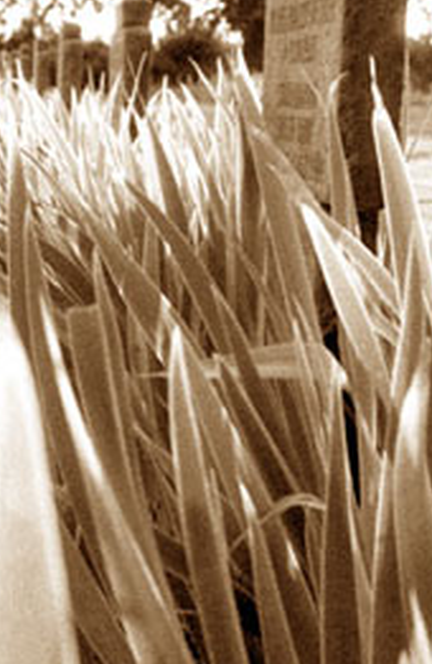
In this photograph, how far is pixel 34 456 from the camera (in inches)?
10.9

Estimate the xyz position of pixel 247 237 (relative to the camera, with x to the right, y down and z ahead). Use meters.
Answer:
(0.03, -0.10, 1.30)

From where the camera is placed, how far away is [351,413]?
1.16 meters

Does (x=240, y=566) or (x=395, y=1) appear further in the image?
(x=395, y=1)

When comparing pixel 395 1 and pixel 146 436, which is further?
pixel 395 1

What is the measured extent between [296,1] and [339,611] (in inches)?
50.2

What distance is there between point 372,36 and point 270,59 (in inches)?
20.4

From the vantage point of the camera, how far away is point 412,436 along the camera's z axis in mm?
480

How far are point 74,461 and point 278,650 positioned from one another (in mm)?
150

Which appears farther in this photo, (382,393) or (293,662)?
(382,393)

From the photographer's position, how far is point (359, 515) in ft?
2.62

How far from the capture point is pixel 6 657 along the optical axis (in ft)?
0.92

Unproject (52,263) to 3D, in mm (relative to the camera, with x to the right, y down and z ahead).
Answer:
(-180, -75, 1378)

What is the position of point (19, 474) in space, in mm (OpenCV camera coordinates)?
(-44, 32, 278)

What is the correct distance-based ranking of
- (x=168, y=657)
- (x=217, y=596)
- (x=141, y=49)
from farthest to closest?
1. (x=141, y=49)
2. (x=217, y=596)
3. (x=168, y=657)

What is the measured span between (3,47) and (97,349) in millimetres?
4790

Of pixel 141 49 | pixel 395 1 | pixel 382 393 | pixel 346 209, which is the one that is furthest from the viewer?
pixel 141 49

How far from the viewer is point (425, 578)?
546 mm

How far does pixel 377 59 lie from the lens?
1.42 meters

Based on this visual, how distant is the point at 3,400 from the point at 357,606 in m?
0.36

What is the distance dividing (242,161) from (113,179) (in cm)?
23

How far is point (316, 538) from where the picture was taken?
0.84m

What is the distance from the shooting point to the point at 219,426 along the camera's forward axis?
0.71m
